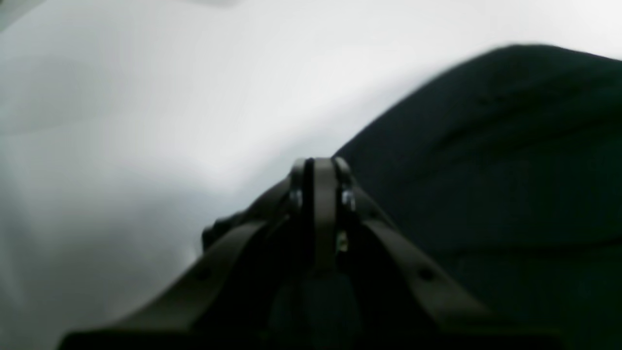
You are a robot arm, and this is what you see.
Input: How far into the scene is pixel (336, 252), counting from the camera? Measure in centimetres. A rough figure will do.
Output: 10 centimetres.
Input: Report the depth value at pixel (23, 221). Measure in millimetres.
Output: It's about 224 millimetres away.
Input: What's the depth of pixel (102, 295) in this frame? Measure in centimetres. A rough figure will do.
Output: Its depth is about 21 centimetres.
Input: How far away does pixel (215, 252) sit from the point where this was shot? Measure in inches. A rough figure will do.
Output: It's about 3 inches away.
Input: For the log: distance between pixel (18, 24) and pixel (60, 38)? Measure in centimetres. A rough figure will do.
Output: They're about 6 centimetres apart.
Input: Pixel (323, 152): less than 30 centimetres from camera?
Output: yes
